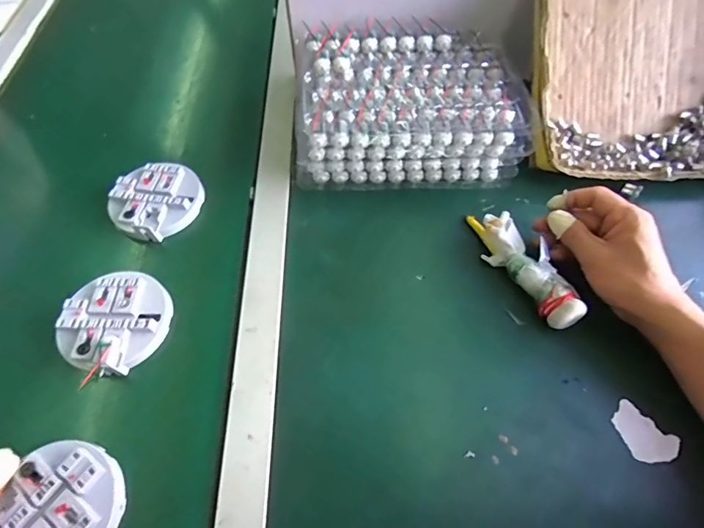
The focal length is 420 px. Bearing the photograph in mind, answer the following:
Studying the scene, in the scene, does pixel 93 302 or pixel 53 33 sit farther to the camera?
pixel 53 33

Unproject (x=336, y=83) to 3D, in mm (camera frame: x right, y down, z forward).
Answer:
(-18, -210, 483)

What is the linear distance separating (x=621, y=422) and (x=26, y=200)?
31.65 inches

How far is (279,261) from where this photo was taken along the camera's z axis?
1.459 feet

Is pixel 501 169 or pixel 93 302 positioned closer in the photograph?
pixel 93 302

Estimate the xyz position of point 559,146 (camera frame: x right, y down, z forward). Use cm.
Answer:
(24.6, -13.9, 49.1)

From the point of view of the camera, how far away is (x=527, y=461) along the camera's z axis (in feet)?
1.151

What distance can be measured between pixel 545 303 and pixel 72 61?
0.801 metres

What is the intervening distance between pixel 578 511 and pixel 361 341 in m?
0.223

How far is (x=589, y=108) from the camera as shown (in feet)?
1.665

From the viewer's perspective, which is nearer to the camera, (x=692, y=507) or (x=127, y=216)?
(x=692, y=507)

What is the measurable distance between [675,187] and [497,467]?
389 mm

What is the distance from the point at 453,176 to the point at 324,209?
16.1 centimetres

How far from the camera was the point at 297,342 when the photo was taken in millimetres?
401

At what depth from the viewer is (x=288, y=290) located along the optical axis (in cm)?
42.4

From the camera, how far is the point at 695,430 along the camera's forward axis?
358mm

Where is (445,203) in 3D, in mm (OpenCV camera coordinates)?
(109, -70, 484)

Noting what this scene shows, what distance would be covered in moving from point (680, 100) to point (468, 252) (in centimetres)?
35.3

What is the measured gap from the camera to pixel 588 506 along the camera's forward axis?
0.336 metres

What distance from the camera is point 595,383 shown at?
383 millimetres

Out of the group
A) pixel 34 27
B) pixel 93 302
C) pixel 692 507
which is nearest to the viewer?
pixel 692 507

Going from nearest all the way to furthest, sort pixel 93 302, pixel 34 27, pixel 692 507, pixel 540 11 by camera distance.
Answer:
1. pixel 692 507
2. pixel 93 302
3. pixel 540 11
4. pixel 34 27

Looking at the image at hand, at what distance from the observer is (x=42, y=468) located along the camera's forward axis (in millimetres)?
336
